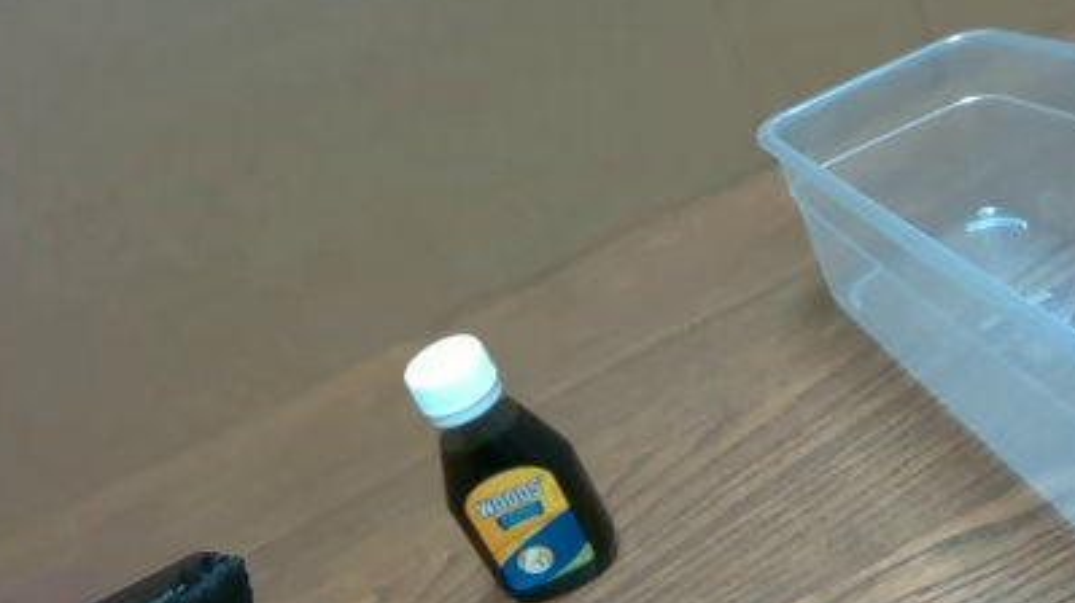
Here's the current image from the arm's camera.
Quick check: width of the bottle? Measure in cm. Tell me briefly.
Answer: 4.8 centimetres
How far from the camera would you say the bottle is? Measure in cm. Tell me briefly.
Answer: Roughly 32.6 centimetres from the viewpoint.
